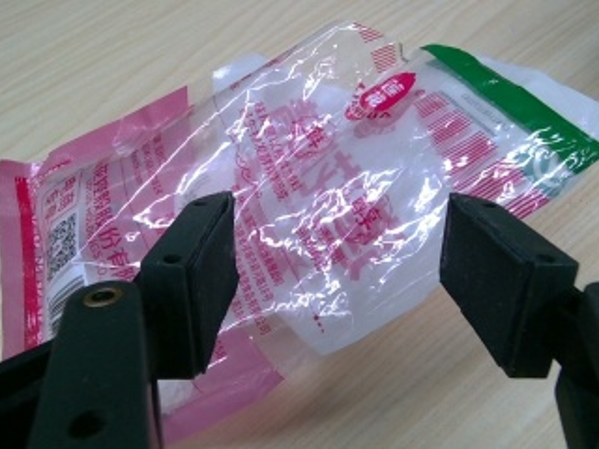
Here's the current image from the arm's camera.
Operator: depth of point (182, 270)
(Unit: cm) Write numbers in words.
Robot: seven centimetres
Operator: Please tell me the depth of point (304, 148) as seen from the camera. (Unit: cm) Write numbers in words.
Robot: sixteen centimetres
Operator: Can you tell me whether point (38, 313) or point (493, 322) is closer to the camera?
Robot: point (493, 322)
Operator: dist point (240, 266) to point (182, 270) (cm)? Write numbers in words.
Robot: seven centimetres
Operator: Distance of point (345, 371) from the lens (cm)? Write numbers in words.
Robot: fifteen centimetres
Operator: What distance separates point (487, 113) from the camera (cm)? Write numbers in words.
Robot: thirteen centimetres
